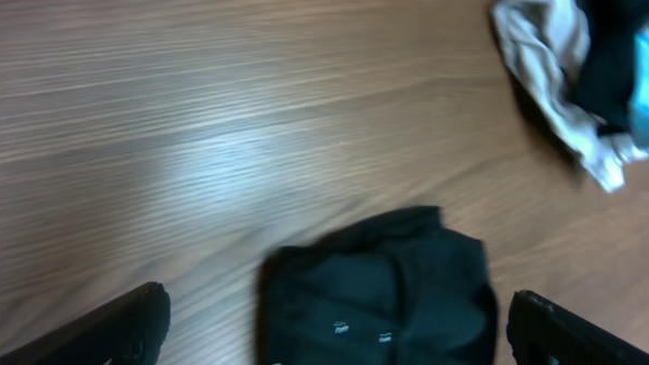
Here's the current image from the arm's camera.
Question: Robot hand: nearer to the black garment at column 379, row 300 or to the dark cloth at column 618, row 3?
Answer: the black garment

